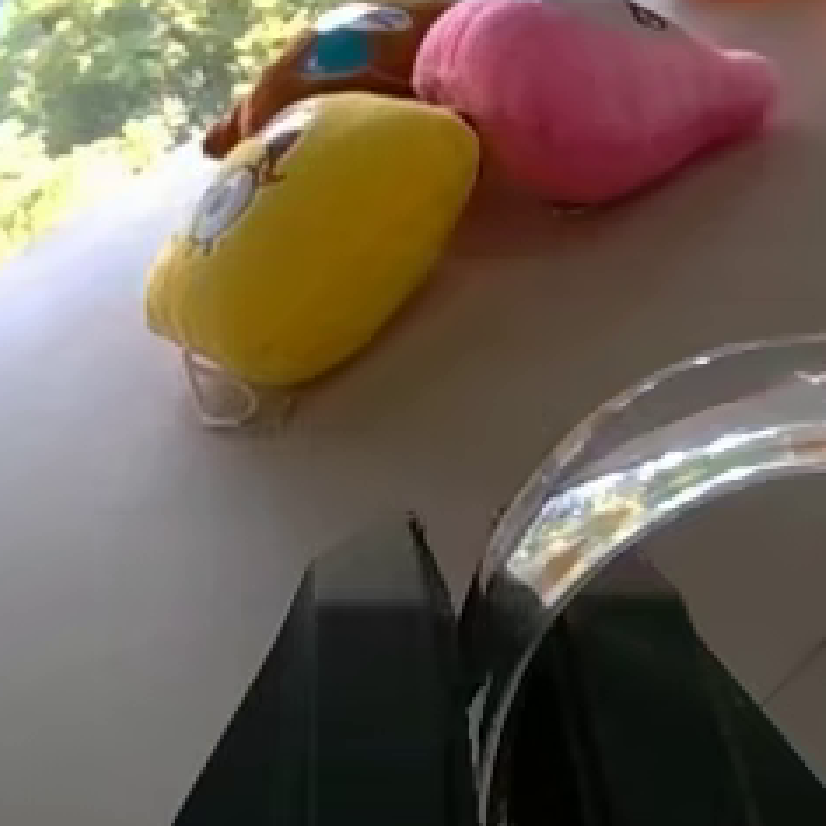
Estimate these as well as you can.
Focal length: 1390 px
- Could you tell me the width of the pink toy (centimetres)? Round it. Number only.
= 5
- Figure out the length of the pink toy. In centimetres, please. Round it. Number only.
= 8
